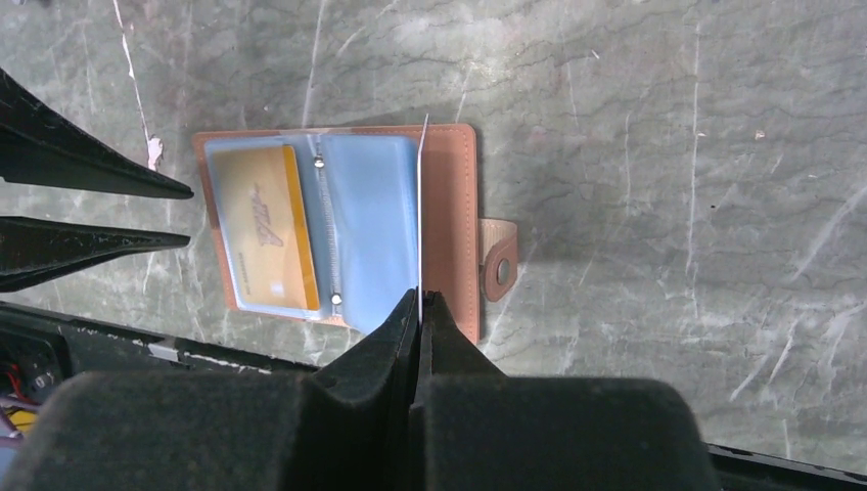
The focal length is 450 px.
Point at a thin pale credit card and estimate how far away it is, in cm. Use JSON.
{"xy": [254, 174], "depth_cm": 22.3}
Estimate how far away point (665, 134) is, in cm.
16.2
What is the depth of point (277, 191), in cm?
22.0
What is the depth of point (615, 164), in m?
0.172
